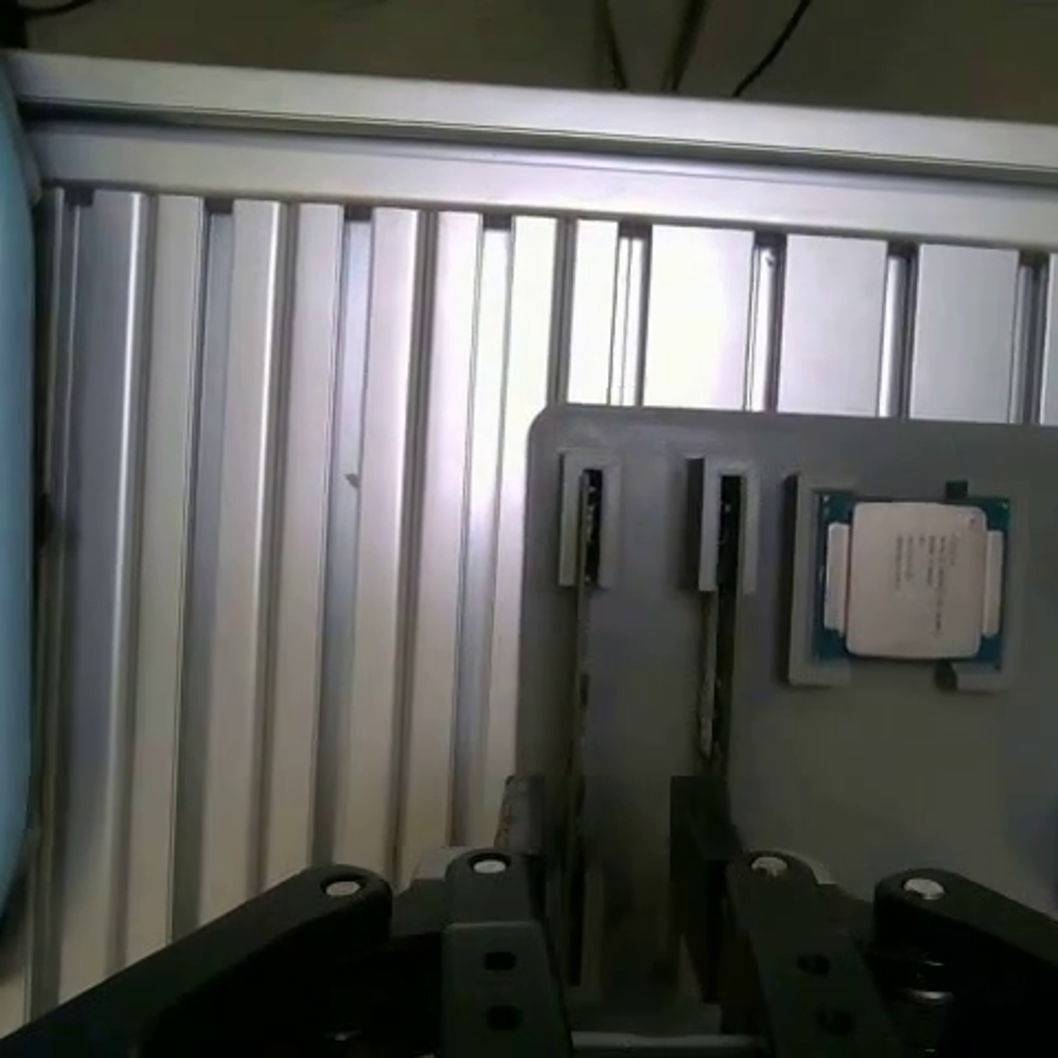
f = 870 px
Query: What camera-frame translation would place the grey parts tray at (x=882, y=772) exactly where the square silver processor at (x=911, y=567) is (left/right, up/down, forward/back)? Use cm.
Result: Right 0.2 centimetres, up 5.9 centimetres and back 1.4 centimetres
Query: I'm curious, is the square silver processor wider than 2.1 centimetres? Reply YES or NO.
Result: YES
